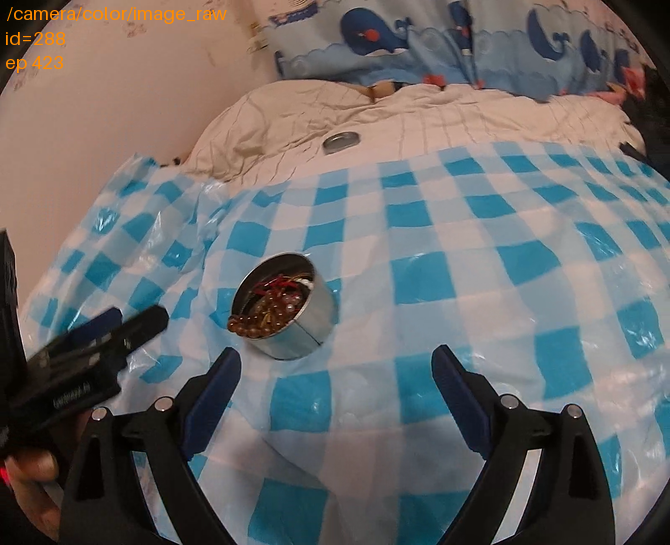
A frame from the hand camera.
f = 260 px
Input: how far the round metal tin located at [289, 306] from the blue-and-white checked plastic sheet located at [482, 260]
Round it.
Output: 19 cm
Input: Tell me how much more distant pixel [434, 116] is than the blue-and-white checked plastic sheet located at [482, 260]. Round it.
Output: 33 cm
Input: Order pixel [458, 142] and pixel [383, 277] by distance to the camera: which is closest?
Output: pixel [383, 277]
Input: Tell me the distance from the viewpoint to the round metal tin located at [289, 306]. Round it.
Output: 24 cm
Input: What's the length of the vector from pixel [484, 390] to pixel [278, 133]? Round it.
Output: 86 cm
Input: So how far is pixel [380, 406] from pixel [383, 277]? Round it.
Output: 12 cm
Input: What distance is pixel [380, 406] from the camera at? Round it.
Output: 18 cm
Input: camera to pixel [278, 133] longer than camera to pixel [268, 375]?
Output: yes
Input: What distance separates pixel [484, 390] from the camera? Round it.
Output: 7 cm
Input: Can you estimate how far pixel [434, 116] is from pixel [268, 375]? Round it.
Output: 70 cm
